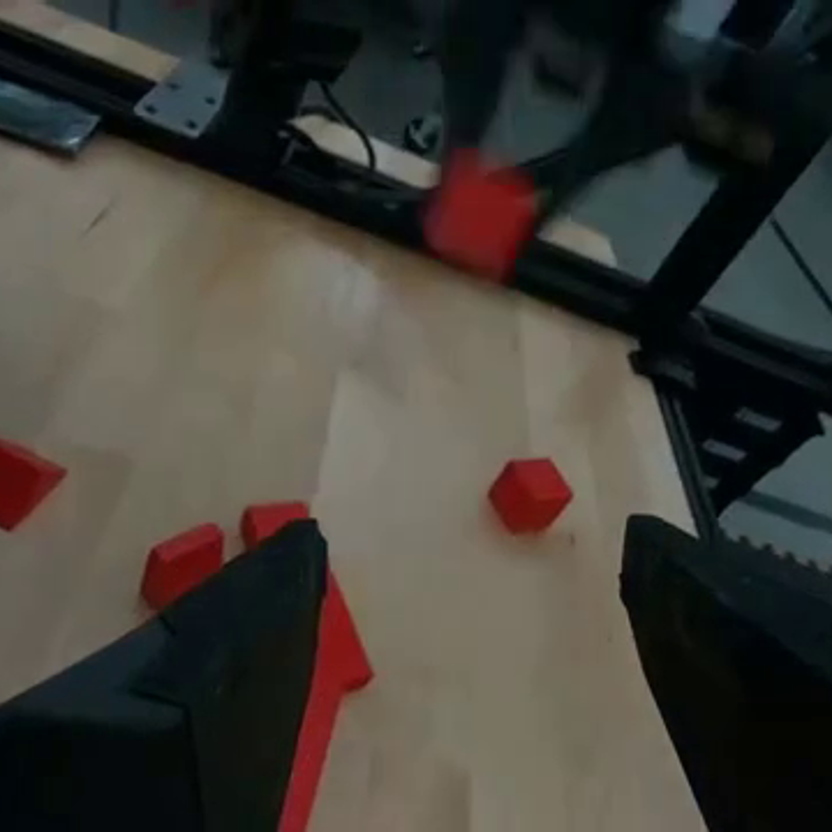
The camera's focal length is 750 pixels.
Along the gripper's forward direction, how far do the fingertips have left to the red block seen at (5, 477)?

around 7.2 in

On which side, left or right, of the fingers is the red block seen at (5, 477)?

left

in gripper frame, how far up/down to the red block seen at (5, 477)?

down 2.8 in

